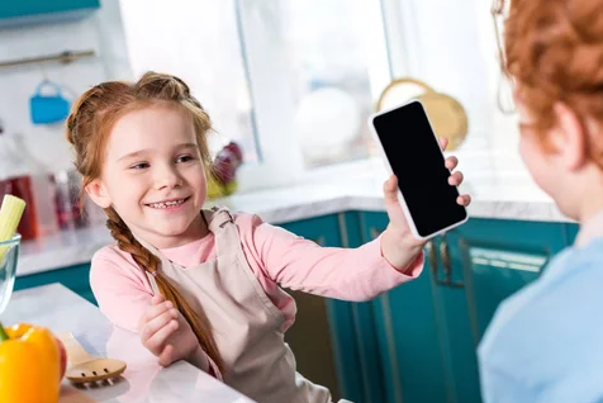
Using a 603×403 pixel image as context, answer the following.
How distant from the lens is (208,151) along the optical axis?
167 centimetres

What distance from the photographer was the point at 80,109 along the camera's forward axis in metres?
1.56

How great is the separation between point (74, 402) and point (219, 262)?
0.55 m

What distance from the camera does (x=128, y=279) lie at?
58.6 inches

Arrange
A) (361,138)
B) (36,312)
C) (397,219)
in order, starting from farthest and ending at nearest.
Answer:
1. (361,138)
2. (36,312)
3. (397,219)

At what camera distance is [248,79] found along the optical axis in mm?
3307

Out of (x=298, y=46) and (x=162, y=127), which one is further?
(x=298, y=46)

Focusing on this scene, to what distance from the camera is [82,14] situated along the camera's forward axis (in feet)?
9.62

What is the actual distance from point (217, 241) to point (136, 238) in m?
0.15

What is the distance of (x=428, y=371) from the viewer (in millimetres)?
2496

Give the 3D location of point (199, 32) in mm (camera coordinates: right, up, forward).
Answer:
(-366, 606, 3224)

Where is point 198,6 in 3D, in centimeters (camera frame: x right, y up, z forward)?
(-37, 69, 322)

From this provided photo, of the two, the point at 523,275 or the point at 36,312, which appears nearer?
the point at 36,312

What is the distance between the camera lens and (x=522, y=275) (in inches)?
81.2

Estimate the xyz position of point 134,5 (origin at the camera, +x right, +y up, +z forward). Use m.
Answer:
(-0.58, 0.68, 3.14)

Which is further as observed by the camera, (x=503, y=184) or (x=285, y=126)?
(x=285, y=126)

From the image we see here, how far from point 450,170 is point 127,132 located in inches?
21.9

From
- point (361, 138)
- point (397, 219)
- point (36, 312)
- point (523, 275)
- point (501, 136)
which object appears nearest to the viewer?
point (397, 219)

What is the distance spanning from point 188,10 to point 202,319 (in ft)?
6.47

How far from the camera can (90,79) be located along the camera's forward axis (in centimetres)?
306

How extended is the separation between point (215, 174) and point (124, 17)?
727 millimetres

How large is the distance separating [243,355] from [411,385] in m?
1.25

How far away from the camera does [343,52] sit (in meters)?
3.42
